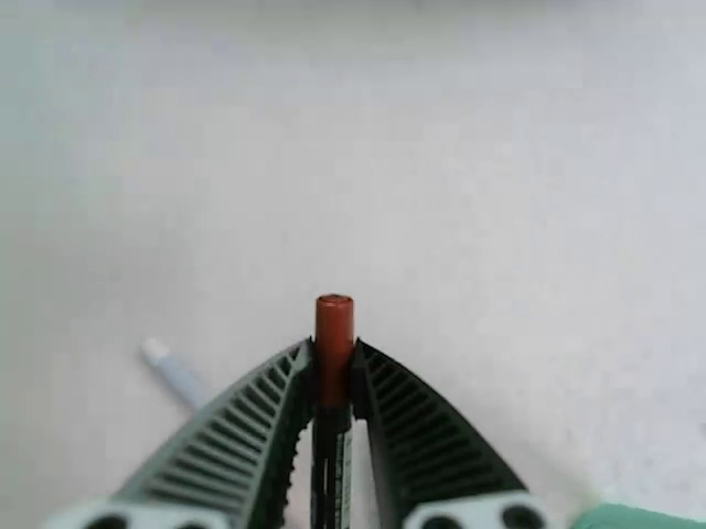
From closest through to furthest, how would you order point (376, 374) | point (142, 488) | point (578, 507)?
point (142, 488)
point (376, 374)
point (578, 507)

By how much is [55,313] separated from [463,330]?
0.238 meters

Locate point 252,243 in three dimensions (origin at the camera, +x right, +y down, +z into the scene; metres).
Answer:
(-0.060, -0.015, 0.294)

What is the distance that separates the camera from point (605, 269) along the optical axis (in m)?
0.281

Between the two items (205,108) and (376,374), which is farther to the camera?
(205,108)

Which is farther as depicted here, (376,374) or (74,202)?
(74,202)

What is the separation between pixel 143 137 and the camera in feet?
1.014

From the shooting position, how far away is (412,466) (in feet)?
0.307

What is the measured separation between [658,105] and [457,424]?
0.281 m

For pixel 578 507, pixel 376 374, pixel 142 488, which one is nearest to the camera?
pixel 142 488

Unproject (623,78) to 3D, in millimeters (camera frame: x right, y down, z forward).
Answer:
(161, -113, 298)

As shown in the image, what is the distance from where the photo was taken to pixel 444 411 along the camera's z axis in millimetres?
106

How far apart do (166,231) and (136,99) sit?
8.8cm

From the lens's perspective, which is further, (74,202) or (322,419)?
(74,202)

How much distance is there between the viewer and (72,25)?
320 millimetres

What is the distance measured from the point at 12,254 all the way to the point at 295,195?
0.175 metres

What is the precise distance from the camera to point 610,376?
270mm

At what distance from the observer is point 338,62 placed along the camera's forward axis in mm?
308

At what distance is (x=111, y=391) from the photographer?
0.284 meters

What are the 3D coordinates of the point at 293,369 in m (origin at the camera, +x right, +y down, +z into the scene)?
(-0.014, 0.024, 0.119)

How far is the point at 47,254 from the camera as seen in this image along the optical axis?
0.987 feet

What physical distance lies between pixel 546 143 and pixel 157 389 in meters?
0.266

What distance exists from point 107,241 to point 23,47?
143 mm
